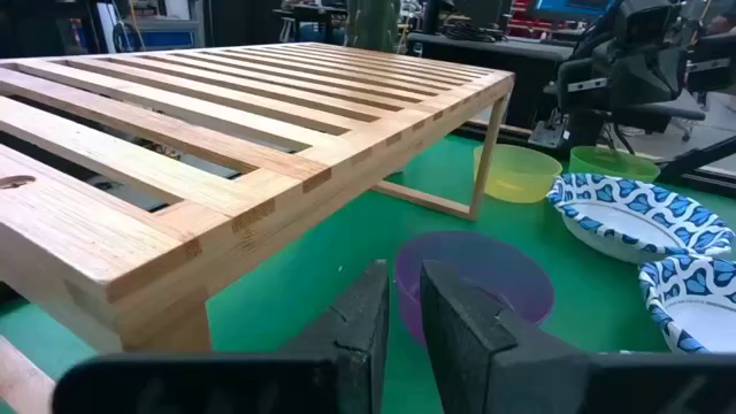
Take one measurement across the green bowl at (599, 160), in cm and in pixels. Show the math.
Actual size ~ 12.1 cm
Edge pixels: (571, 157), (658, 169)
Apparent size = sqrt((658 - 571)**2 + (169 - 157)**2) = 88 px
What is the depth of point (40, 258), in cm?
7.3
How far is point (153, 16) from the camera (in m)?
3.046
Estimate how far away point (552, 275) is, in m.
0.357
